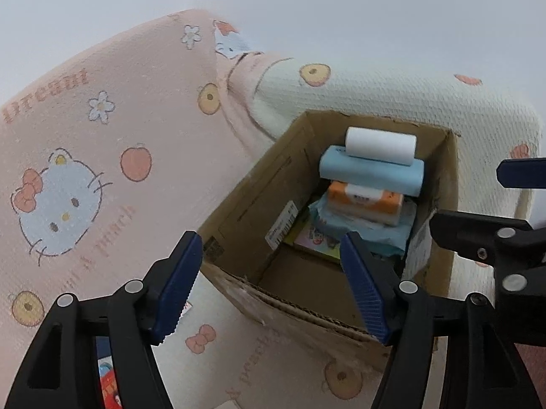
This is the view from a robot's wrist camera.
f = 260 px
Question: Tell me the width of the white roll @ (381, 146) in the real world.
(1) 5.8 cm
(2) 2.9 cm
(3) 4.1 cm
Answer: 3

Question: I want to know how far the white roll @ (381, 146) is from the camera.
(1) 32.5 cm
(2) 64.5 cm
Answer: 1

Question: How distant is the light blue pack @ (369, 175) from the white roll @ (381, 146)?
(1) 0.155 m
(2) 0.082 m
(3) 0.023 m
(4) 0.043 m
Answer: 4

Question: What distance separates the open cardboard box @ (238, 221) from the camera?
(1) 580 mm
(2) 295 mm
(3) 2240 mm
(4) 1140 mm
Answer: 2

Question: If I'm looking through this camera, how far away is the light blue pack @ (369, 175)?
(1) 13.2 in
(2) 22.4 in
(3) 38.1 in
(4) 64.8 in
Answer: 1

